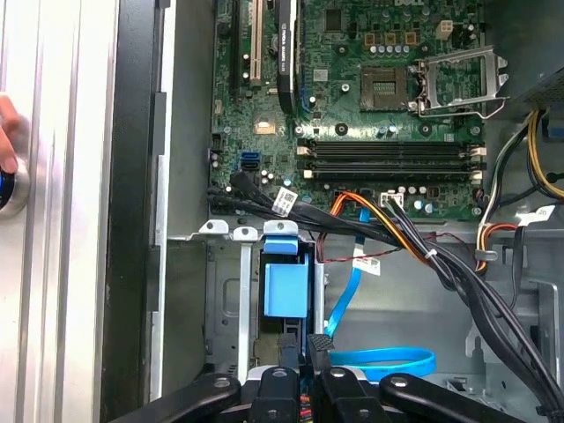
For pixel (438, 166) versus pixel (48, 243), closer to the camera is pixel (438, 166).
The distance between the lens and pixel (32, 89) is 36.5 centimeters.
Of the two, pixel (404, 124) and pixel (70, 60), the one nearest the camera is pixel (404, 124).
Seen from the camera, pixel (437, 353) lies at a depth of 31.8 centimeters.
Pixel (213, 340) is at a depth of 32.8 centimeters.
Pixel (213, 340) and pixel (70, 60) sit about 32.4 centimeters from each other.
